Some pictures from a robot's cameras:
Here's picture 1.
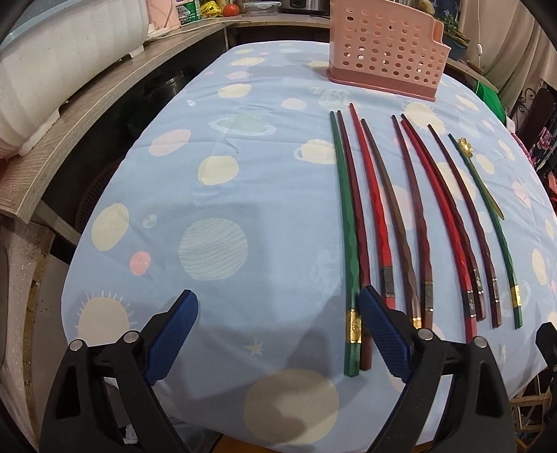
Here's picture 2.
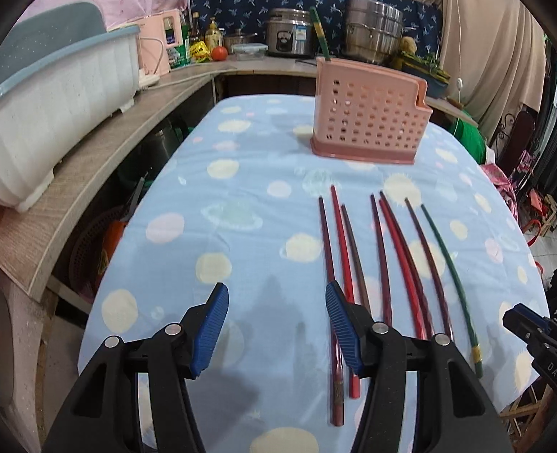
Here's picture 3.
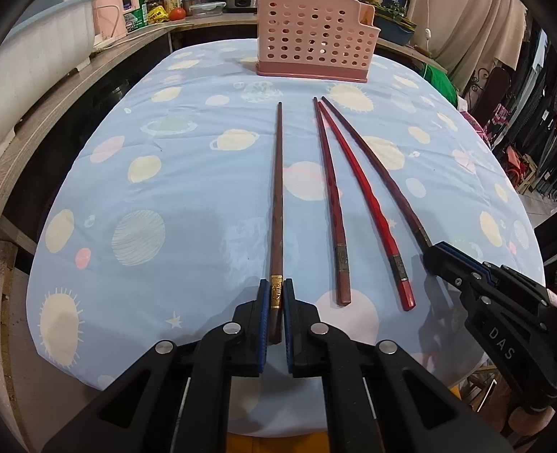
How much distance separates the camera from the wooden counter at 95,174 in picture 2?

7.5 in

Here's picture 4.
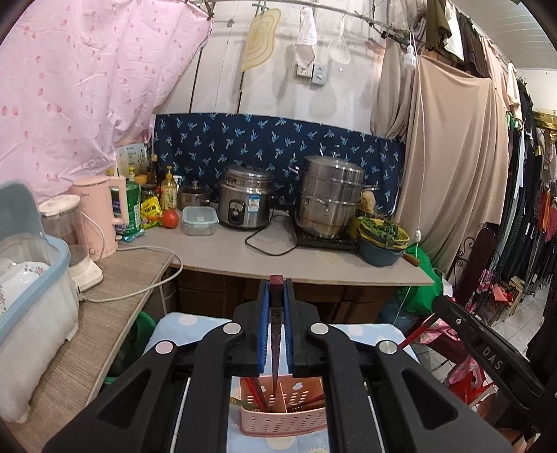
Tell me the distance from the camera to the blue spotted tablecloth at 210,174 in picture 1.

6.8 in

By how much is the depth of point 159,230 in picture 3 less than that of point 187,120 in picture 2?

21.0 in

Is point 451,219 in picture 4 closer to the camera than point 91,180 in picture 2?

no

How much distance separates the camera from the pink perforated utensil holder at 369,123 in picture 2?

10.8 in

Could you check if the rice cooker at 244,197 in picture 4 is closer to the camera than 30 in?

no

